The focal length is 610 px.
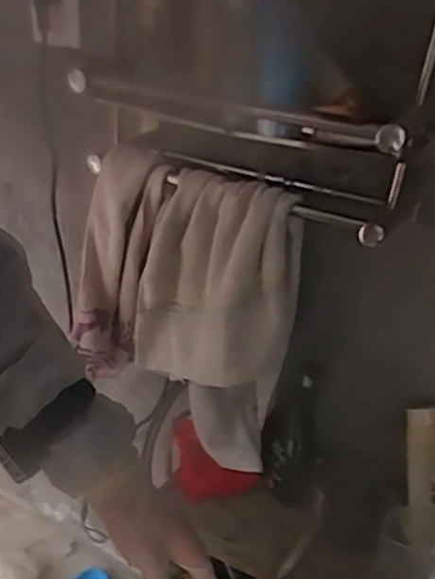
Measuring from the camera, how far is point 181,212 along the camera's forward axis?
2.559 ft

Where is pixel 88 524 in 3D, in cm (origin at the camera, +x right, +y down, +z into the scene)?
(-32.0, 58.7, 141.6)

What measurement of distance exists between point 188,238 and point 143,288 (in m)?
0.089

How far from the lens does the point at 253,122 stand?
2.229 feet

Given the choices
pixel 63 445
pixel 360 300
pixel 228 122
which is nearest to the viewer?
pixel 63 445

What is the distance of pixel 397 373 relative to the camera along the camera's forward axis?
860 millimetres

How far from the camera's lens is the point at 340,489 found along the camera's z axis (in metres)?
0.924

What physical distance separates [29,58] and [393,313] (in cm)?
61.6

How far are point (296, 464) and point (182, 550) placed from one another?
49.3cm

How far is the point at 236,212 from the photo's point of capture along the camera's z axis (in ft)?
2.420

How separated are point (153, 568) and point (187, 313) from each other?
451 mm

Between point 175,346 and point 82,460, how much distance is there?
435 millimetres

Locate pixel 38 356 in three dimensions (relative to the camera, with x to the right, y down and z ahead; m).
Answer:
(-0.121, 0.045, 0.399)

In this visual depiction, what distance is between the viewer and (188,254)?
2.604 ft

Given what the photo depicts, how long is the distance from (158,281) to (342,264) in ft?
0.778

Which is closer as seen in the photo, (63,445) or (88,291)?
(63,445)

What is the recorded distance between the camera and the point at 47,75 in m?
0.911

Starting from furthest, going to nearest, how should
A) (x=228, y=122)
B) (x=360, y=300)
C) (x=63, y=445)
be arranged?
(x=360, y=300) → (x=228, y=122) → (x=63, y=445)

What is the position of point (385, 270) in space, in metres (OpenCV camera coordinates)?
(0.208, -0.016, 0.813)

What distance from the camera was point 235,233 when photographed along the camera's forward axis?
0.748 meters

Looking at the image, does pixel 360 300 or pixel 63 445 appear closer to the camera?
pixel 63 445

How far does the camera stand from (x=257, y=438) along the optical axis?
2.946 ft
